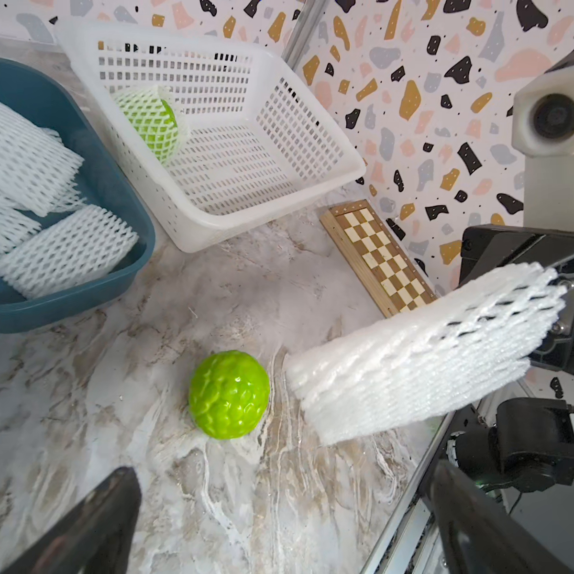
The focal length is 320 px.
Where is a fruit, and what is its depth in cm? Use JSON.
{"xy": [230, 383], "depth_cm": 27.2}
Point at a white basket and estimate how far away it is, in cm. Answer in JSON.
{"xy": [268, 152], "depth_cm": 56.6}
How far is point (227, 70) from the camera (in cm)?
49.1
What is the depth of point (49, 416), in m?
0.256
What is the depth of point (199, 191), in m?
0.442
